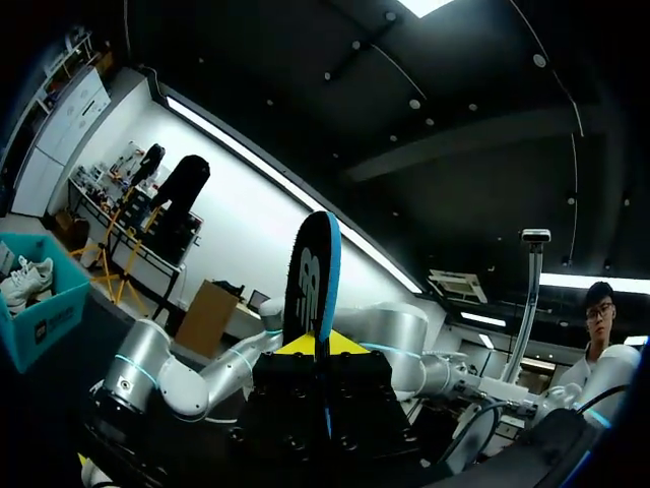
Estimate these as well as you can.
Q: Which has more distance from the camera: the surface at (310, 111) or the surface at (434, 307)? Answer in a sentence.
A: Comparing the surface at (434, 307) with the surface at (310, 111), the object at greater depth is the surface at (434, 307).
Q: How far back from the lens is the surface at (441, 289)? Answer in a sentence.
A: From the viewpoint of this photo, the surface at (441, 289) is 3.81 meters away.
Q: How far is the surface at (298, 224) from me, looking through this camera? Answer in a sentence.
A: In this image, the depth of the surface at (298, 224) is roughly 3.40 meters.
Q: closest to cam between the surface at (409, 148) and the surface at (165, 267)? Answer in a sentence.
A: Depth-wise, of the surface at (409, 148) and the surface at (165, 267), the nearer is the surface at (409, 148).
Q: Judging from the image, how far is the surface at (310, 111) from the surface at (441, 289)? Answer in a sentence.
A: Measured in 3D, the distance from the surface at (310, 111) to the surface at (441, 289) is 3.94 meters.
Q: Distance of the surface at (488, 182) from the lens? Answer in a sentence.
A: The estimated depth of the surface at (488, 182) from the camera is 1.89 meters.
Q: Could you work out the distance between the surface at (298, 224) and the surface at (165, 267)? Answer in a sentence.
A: A string stretched from the surface at (298, 224) to the surface at (165, 267) would measure 2.17 meters.
